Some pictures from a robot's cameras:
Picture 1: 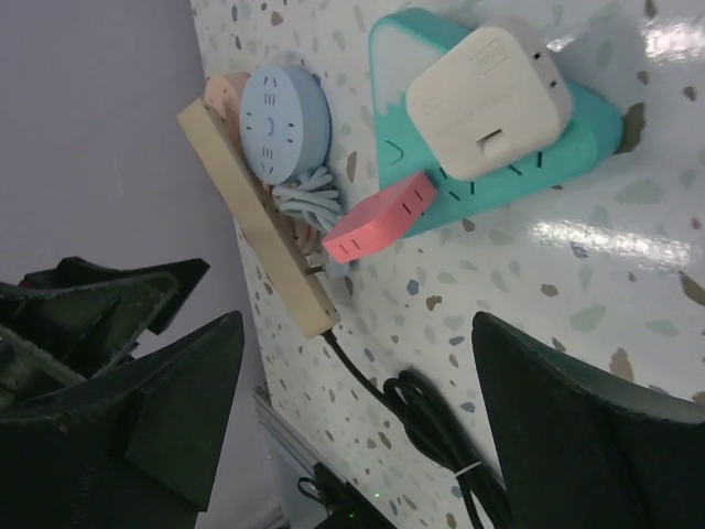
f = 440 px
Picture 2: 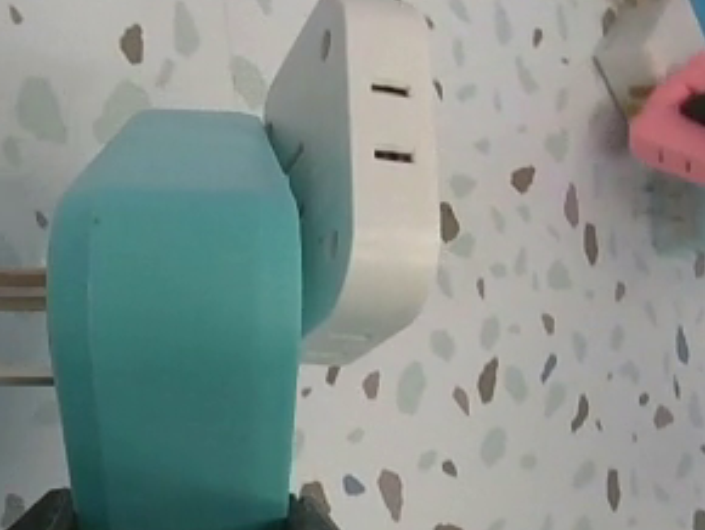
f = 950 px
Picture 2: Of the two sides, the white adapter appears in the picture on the right.
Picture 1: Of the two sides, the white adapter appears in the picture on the right.
